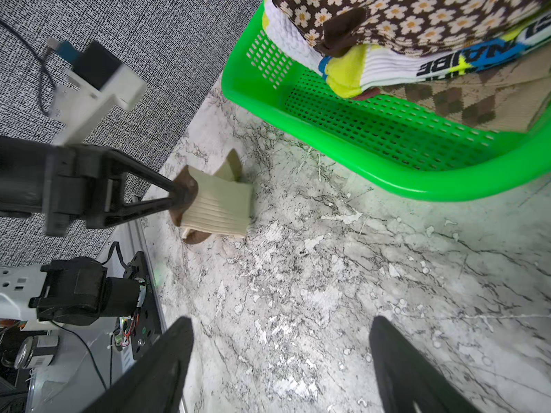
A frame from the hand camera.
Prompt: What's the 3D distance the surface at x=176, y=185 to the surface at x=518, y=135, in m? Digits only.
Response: 0.310

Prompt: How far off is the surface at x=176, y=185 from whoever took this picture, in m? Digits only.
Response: 0.254

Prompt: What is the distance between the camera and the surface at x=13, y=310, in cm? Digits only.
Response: 33.0

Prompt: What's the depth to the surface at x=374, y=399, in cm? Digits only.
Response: 19.6

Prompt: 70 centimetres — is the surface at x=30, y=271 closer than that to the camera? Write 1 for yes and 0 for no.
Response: 1

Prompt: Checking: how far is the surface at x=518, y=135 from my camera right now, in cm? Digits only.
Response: 17.5

